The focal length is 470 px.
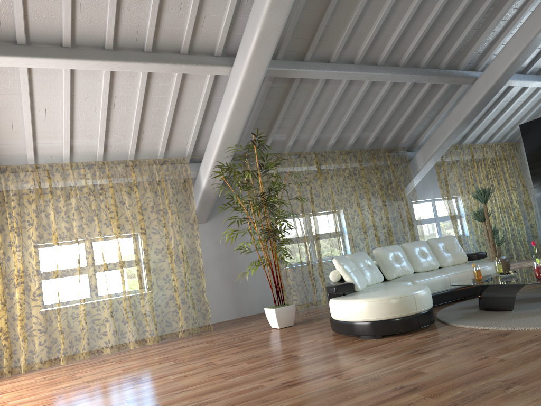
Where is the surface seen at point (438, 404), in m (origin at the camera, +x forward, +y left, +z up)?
(2.42, -0.87, -1.04)

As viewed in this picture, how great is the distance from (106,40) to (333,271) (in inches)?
138

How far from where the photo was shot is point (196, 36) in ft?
18.0

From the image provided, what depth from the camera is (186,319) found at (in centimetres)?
1182

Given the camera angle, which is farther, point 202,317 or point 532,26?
point 202,317

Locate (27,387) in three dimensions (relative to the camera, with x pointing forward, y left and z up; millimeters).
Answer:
(4740, 2461, -1863)

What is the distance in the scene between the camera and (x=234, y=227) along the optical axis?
8.07 meters

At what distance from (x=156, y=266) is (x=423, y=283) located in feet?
28.4

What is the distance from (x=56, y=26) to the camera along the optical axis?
4.82 m

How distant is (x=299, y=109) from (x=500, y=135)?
5.50 meters

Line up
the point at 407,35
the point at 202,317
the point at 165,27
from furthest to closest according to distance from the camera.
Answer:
the point at 202,317 → the point at 407,35 → the point at 165,27

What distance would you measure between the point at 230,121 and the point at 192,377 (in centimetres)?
326

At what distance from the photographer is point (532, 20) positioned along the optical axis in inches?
268

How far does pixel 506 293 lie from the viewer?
4.42m

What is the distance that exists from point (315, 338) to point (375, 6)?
4222 mm

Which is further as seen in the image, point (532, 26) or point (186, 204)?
point (186, 204)

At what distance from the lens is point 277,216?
19.0ft

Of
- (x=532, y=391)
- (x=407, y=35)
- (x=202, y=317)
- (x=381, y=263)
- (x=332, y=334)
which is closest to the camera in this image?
(x=532, y=391)

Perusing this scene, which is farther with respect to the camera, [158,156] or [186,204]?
[186,204]

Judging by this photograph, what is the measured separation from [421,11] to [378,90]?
4.56 ft

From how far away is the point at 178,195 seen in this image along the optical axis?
42.1ft

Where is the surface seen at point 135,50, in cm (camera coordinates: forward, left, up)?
(536, 155, 174)

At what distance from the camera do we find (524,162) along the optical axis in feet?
56.5
